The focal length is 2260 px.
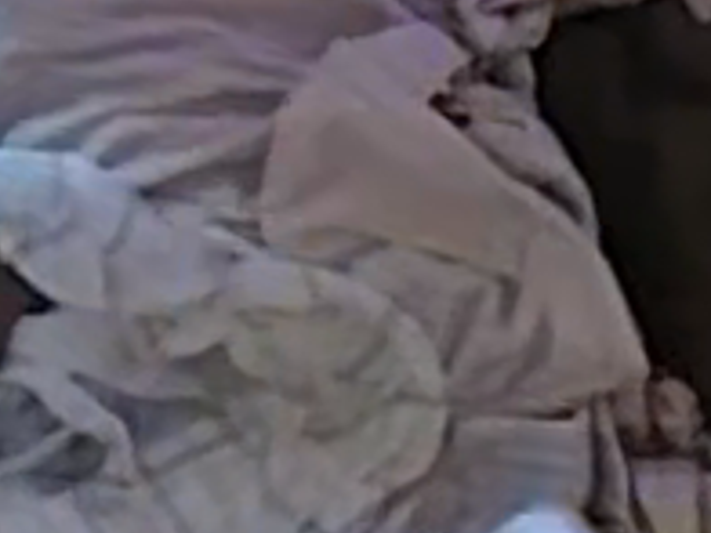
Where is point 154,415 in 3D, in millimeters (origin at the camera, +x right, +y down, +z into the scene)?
(-42, 31, 472)

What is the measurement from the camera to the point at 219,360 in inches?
18.41

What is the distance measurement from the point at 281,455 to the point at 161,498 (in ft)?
0.089

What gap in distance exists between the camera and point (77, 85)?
0.476m

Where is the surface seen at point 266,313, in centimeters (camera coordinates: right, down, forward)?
(-1.8, 1.0, 46.0)

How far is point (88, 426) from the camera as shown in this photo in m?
0.450

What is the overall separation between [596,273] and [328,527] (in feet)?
0.257

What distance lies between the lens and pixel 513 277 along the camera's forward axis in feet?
1.471

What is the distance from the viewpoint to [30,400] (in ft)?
1.474

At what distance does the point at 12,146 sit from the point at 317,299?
0.077 m

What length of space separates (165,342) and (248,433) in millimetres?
31

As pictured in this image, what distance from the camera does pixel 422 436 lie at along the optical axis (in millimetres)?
462

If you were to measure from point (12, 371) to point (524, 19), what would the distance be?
0.416ft

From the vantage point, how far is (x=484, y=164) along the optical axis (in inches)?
17.23

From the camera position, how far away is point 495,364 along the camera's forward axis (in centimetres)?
44.3

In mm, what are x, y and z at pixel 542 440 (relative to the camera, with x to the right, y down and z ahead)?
(37, 35, 453)

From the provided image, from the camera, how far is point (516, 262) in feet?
1.466

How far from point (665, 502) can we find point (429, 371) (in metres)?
0.053
